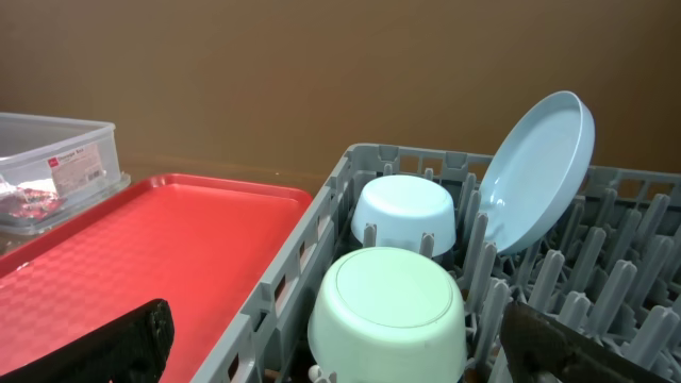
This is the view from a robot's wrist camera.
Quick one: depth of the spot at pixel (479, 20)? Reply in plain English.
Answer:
The spot at pixel (479, 20) lies at roughly 50.2cm from the camera.
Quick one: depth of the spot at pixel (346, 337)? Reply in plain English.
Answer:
The spot at pixel (346, 337) lies at roughly 20.5cm from the camera.
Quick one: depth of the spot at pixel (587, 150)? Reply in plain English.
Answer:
The spot at pixel (587, 150) lies at roughly 27.6cm from the camera.
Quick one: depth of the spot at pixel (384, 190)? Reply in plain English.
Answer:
The spot at pixel (384, 190) lies at roughly 37.4cm from the camera.
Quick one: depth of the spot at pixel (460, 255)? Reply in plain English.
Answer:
The spot at pixel (460, 255) lies at roughly 40.1cm from the camera.
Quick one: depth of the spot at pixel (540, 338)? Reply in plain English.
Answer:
The spot at pixel (540, 338) lies at roughly 7.8cm from the camera.
